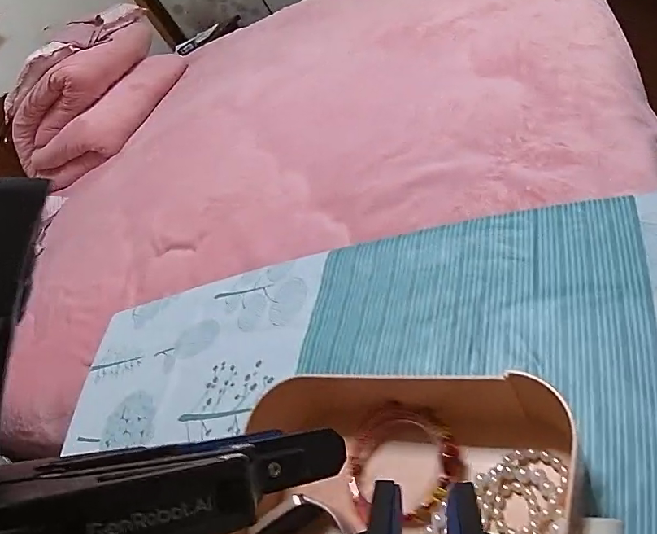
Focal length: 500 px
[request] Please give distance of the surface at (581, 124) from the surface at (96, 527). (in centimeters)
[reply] 62 cm
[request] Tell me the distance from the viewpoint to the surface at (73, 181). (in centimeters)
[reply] The depth is 172 cm.
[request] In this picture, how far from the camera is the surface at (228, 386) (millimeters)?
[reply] About 365 mm from the camera.
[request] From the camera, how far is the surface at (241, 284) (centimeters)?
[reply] Somewhere near 44 cm.
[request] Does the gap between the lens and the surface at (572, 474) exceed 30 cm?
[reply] no
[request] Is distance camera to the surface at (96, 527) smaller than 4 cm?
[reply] no
